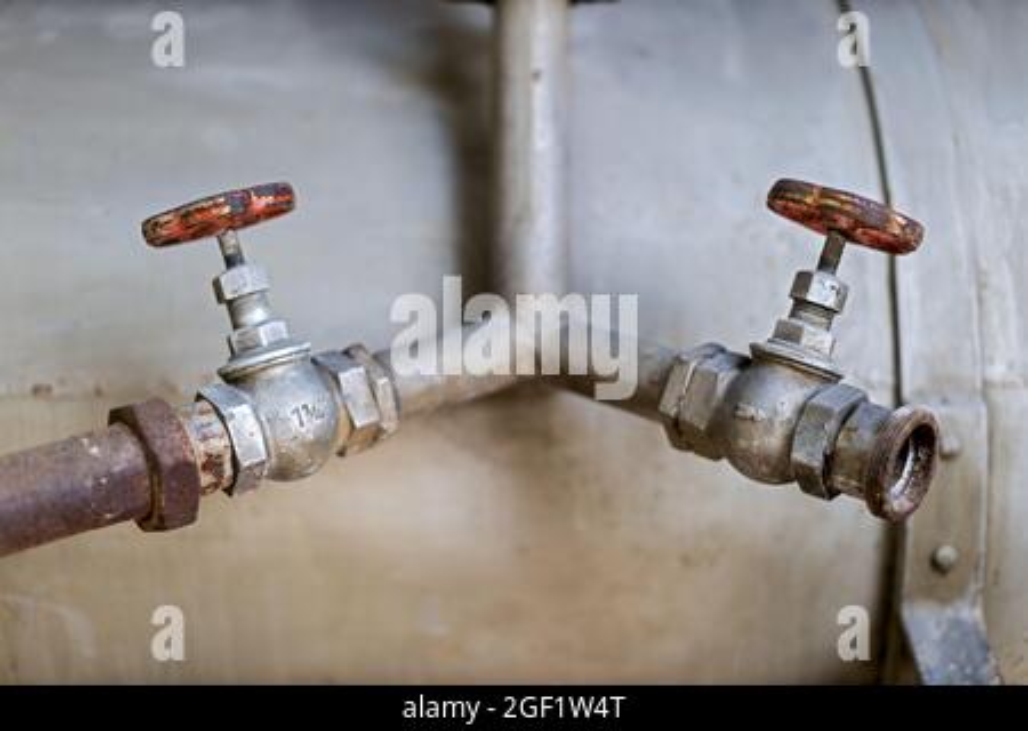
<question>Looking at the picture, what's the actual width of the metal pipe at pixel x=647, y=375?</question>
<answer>3.4 cm</answer>
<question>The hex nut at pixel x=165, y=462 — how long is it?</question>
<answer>5.5 cm</answer>
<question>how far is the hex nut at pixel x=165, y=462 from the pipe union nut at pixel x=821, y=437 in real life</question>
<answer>28.9 cm</answer>
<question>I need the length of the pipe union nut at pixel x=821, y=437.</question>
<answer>5.0 cm</answer>
